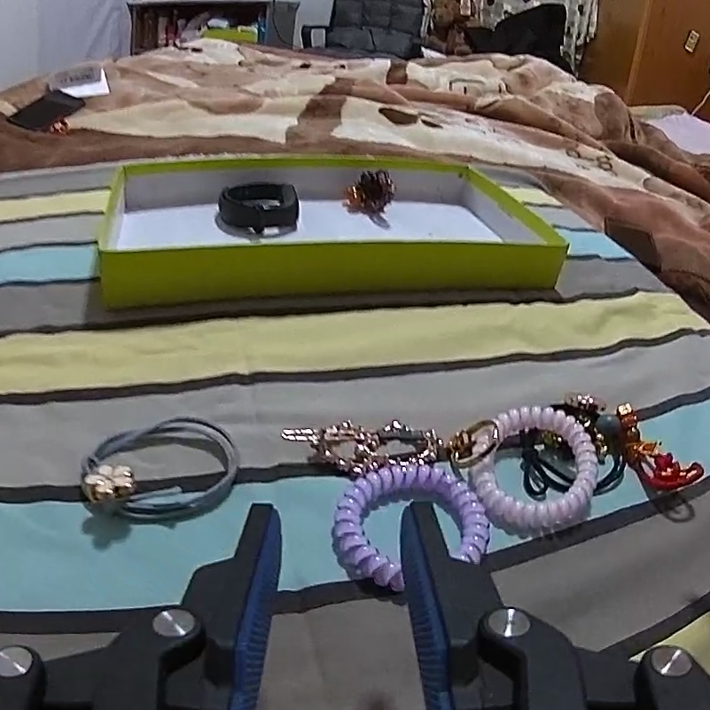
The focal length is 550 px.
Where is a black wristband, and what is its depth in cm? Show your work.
Location: (254, 206)
Edge pixels: (218, 207), (299, 207)
Apparent span = 299 - 218 = 81 px
True span ~ 5.4 cm
Depth = focal length * true span / apparent span = 550 * 5.4 / 81 = 36.7 cm
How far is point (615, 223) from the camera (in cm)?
70.1
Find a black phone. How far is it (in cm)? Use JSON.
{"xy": [52, 106], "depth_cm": 77.4}
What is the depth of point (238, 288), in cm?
27.5
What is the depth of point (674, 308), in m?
0.33
